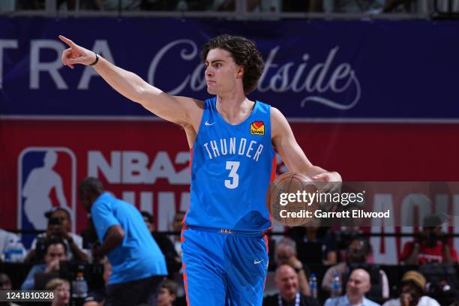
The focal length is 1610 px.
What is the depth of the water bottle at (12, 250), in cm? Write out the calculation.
Opposite edges: (3, 252), (26, 252)
Physical span: about 27.7 cm
Span in pixels = 26 - 3 = 23 px
Depth = focal length * physical span / span in pixels = 1610 * 27.7 / 23 = 1939.0 cm
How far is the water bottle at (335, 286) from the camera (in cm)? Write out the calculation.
Opposite edges: (336, 273), (335, 296)
Physical span: about 24.1 cm
Span in pixels = sqrt((336 - 335)^2 + (296 - 273)^2) = 23 px
Depth = focal length * physical span / span in pixels = 1610 * 24.1 / 23 = 1687.0 cm
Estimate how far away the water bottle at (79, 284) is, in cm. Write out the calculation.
Opposite edges: (80, 271), (79, 297)
Physical span: about 26.5 cm
Span in pixels = sqrt((80 - 79)^2 + (297 - 271)^2) = 26 px
Depth = focal length * physical span / span in pixels = 1610 * 26.5 / 26 = 1641.0 cm
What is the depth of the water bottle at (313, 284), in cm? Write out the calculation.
Opposite edges: (312, 272), (314, 297)
Physical span: about 26.5 cm
Span in pixels = sqrt((314 - 312)^2 + (297 - 272)^2) = 25 px
Depth = focal length * physical span / span in pixels = 1610 * 26.5 / 25 = 1706.6 cm
